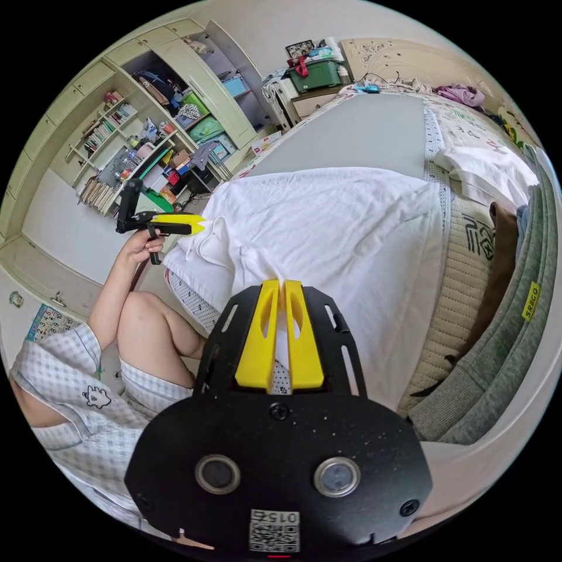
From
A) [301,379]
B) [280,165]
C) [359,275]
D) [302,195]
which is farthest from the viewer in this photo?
[280,165]

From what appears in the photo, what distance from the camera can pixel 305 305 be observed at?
9.5 centimetres

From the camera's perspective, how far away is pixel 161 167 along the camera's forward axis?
1766 millimetres

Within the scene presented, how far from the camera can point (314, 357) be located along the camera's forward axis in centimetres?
6.7

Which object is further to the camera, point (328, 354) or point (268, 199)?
point (268, 199)

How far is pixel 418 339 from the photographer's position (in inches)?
6.47

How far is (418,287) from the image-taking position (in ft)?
0.608

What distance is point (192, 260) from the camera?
0.416 m

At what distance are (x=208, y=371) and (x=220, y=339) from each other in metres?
0.017

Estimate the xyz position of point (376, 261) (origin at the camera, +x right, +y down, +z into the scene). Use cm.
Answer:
(14.6, -3.3, 22.6)

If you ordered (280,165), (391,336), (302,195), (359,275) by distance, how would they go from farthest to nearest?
(280,165) → (302,195) → (359,275) → (391,336)

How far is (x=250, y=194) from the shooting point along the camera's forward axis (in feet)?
1.460

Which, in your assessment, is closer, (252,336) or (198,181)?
(252,336)

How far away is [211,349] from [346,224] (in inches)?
11.27

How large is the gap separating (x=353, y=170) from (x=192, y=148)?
8.614 feet

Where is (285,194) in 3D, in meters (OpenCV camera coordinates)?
(0.011, -0.224, 0.376)

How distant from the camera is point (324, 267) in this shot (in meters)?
0.258

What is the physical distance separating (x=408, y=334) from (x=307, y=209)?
29.1 centimetres

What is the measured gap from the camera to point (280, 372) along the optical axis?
0.730 feet

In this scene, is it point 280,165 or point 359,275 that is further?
point 280,165

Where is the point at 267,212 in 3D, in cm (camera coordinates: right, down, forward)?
(-3.1, -17.2, 37.3)

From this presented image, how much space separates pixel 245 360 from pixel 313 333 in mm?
35

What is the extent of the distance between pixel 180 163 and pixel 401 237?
9.274 feet
